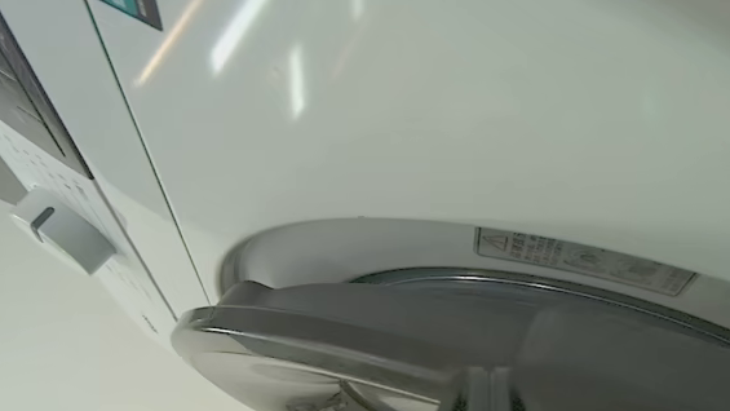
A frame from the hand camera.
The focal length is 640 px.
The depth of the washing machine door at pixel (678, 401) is 16.0 cm.
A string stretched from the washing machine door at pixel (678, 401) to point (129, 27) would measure 19.3 cm.
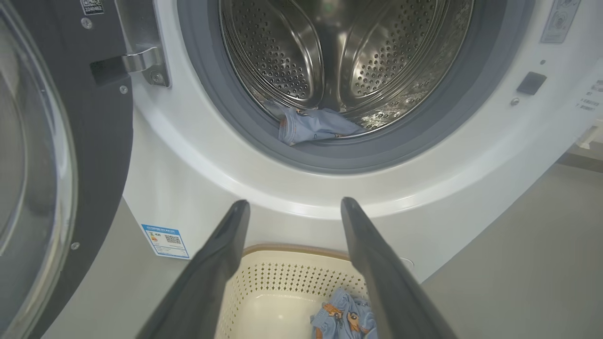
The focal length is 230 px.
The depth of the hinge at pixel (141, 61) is 20.4 cm.
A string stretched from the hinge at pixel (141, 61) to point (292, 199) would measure 25.0 cm.
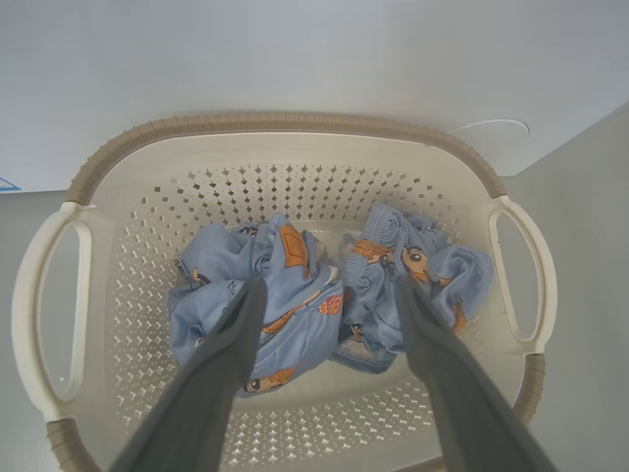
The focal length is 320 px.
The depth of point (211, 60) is 16.1 cm.
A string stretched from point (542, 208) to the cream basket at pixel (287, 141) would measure 33.8 cm.
